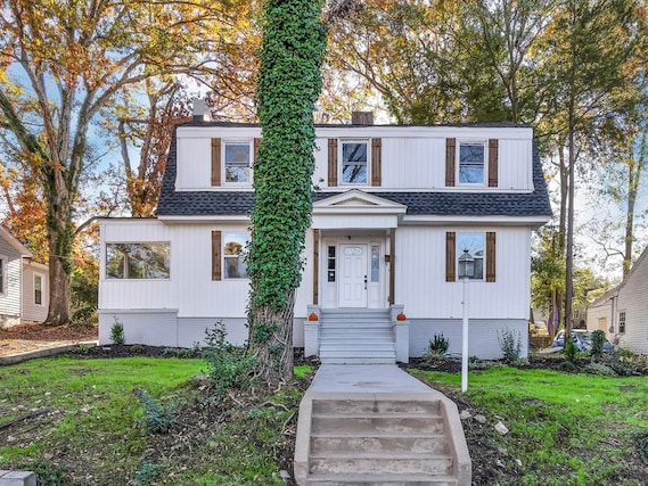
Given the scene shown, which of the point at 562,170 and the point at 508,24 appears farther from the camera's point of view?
the point at 562,170

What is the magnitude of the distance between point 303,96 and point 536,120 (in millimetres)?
17107

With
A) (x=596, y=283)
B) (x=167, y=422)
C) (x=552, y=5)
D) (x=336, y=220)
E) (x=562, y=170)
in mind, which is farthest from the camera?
(x=596, y=283)

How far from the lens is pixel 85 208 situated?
26.1 metres

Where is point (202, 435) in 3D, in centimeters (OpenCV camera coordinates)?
(-130, 205, 559)

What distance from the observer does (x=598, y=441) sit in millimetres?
6071

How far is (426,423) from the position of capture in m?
5.85

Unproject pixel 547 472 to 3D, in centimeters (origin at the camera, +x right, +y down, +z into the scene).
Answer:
(233, 240, 545)

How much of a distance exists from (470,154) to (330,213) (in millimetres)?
4375

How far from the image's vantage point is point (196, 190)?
13.9 meters

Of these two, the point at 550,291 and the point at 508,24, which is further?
the point at 550,291

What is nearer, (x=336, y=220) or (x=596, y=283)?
(x=336, y=220)

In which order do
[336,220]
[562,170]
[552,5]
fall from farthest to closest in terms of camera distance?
[562,170] → [552,5] → [336,220]

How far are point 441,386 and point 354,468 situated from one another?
304cm

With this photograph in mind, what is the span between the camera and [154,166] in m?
25.1

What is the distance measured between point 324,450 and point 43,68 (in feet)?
62.2

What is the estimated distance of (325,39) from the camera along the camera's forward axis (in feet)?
25.1

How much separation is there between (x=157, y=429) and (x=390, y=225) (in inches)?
319

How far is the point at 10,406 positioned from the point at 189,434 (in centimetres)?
293

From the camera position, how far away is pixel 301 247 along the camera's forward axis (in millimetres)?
7418

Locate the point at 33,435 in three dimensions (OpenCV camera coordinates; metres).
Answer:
(-3.25, 2.15, 5.86)

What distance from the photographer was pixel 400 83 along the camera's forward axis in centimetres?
2275

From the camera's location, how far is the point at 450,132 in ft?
45.6
